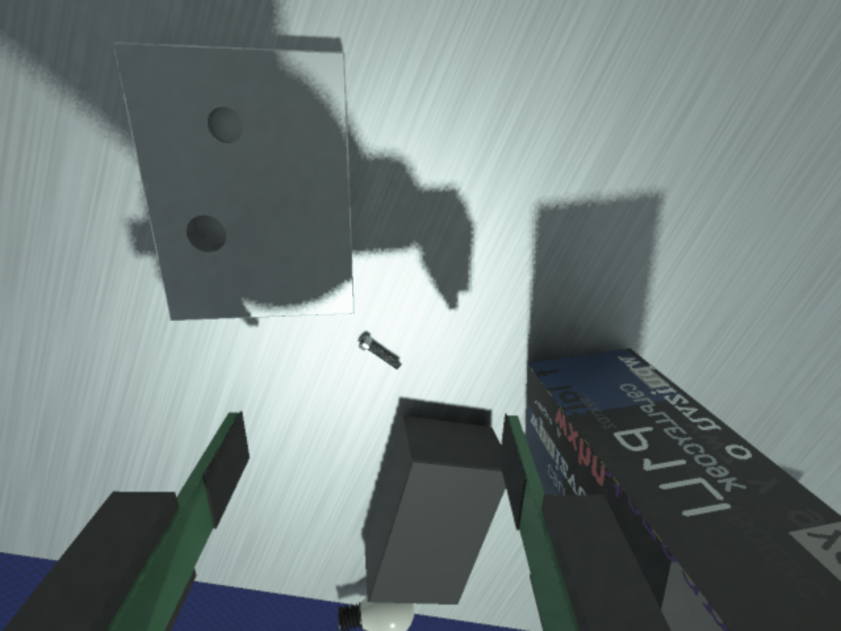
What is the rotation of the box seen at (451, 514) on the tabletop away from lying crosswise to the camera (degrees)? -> 75°.
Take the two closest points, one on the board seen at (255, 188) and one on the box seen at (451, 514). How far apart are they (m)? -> 0.06 meters.
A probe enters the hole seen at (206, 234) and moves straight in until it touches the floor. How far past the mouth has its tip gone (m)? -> 0.01 meters.
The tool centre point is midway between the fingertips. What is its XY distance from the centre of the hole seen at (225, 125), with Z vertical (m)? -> 0.09 meters.
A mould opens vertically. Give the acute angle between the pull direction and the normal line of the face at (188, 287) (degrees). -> 0°.
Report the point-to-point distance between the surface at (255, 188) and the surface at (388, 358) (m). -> 0.08 meters.
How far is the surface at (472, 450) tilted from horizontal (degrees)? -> 90°.
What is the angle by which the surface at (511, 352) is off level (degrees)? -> 0°.
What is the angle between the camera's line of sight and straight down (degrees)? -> 25°.
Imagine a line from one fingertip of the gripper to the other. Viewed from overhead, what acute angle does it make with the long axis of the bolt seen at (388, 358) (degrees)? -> 40°.
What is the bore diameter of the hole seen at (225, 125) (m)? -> 0.01 meters.
